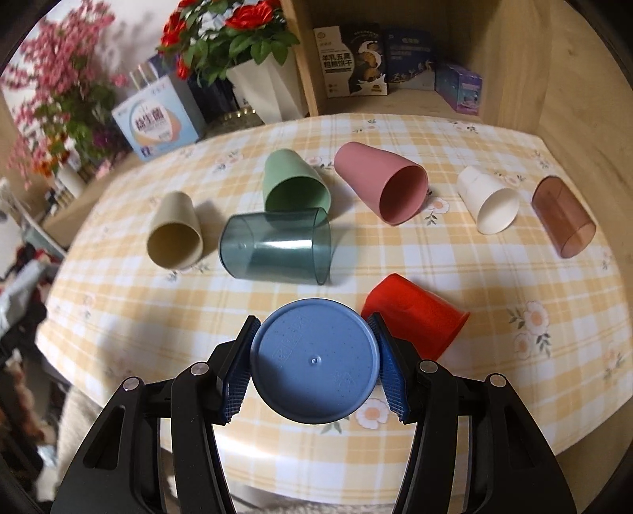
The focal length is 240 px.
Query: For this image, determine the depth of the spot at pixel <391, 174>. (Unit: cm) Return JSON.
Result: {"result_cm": 20.7}
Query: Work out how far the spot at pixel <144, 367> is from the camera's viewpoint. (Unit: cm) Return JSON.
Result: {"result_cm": 21.6}
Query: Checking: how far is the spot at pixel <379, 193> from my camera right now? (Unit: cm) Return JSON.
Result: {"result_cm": 21.6}
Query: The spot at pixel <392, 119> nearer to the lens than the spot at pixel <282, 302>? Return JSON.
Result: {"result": false}
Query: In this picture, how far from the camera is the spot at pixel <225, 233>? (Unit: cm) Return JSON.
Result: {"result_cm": 21.3}
